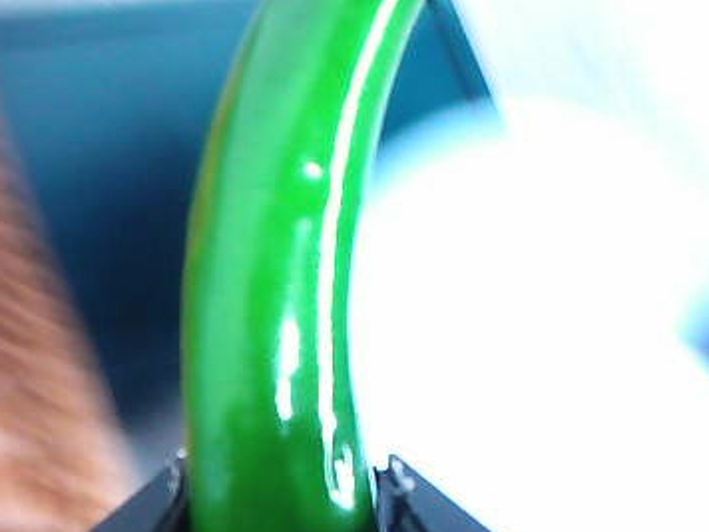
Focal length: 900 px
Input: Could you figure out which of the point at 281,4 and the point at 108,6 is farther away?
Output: I think the point at 108,6.
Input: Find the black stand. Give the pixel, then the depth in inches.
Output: I don't see any black stand in this image.
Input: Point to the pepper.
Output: 285,403
